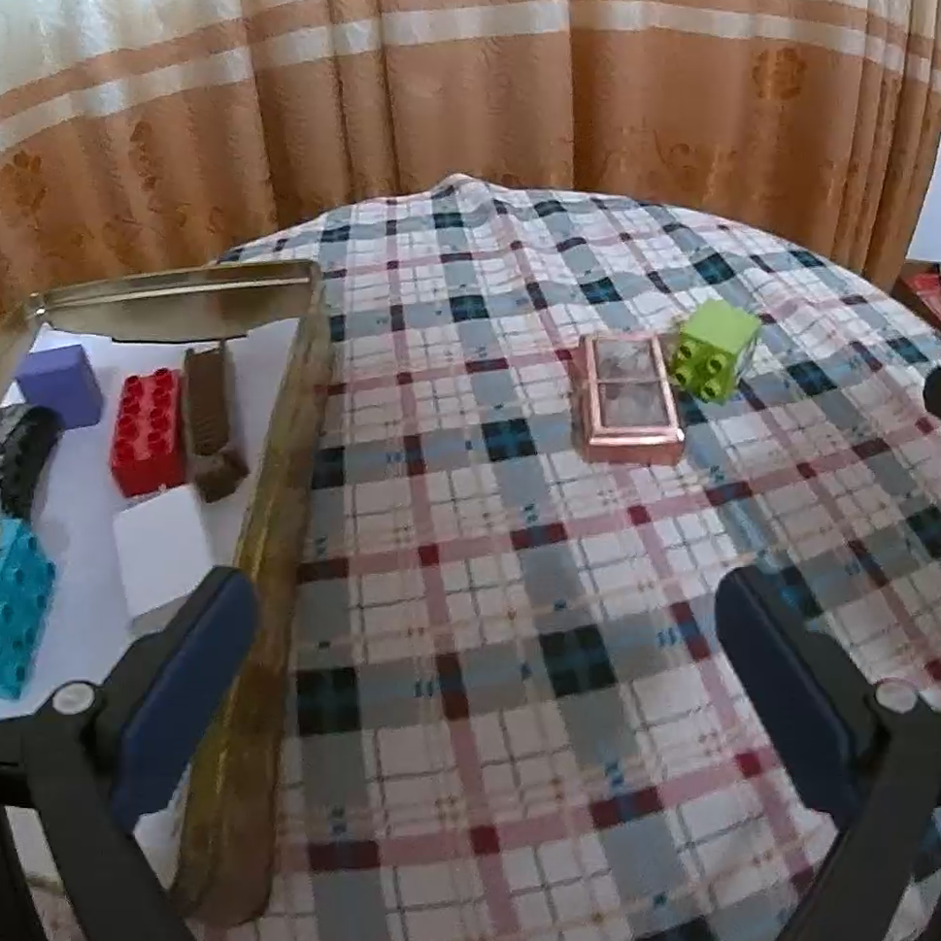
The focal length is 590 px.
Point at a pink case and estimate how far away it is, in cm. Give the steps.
Pixel: (626, 399)
Edge pixels: (578, 403), (673, 395)
Size in pixels = √((673 − 578)² + (403 − 395)²) = 95 px
Actual size ≈ 4.2 cm
Depth = focal length × actual size / size in pixels = 590 × 4.2 / 95 = 26.1 cm
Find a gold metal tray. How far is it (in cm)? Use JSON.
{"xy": [282, 443], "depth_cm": 19.5}
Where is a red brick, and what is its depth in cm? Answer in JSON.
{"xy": [146, 428], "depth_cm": 23.1}
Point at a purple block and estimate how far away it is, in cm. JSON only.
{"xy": [58, 370], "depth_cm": 23.3}
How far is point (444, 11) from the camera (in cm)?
47.9
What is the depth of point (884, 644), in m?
0.17
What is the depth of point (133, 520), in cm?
18.9
